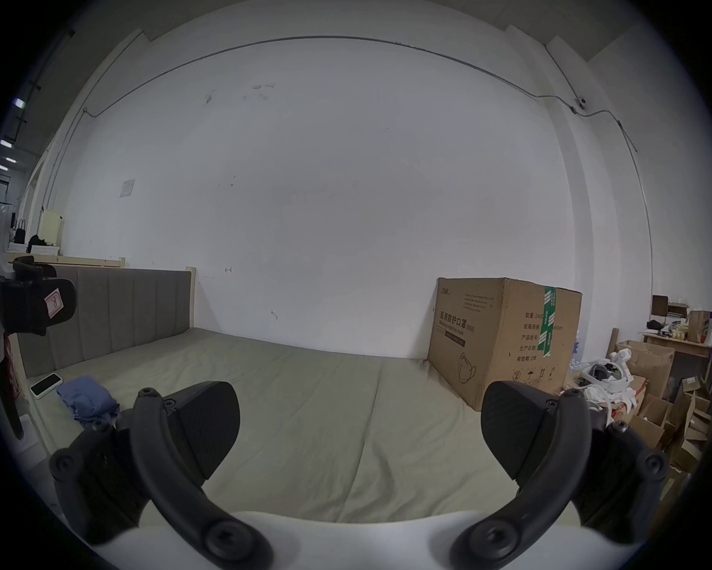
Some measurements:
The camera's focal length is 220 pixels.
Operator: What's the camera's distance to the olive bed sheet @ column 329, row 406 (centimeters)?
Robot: Roughly 63.3 cm.
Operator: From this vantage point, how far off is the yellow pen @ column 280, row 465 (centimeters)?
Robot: No yellow pen in view, so I can't say.
